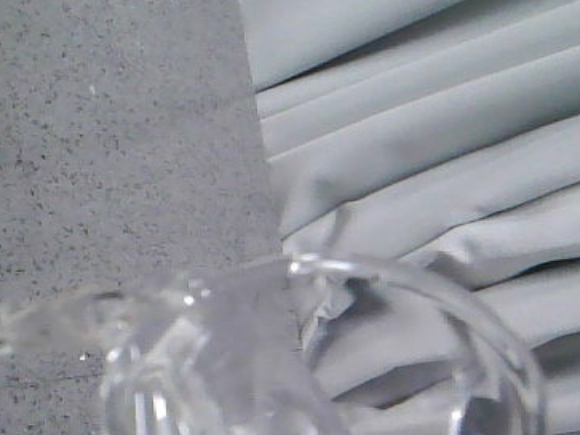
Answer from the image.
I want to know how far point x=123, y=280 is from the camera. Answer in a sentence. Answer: The z-distance from the camera to point x=123, y=280 is 418 mm.
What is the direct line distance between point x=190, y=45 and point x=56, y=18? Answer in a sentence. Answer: The segment joining point x=190, y=45 and point x=56, y=18 has a length of 133 mm.
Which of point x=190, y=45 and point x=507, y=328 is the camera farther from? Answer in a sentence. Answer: Between point x=507, y=328 and point x=190, y=45, the one that lies farther from the camera is point x=190, y=45.
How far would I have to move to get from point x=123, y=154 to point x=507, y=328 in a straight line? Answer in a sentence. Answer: From point x=123, y=154 to point x=507, y=328 it is 238 mm.
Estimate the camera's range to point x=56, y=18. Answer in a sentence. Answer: The camera is separated from point x=56, y=18 by 423 mm.
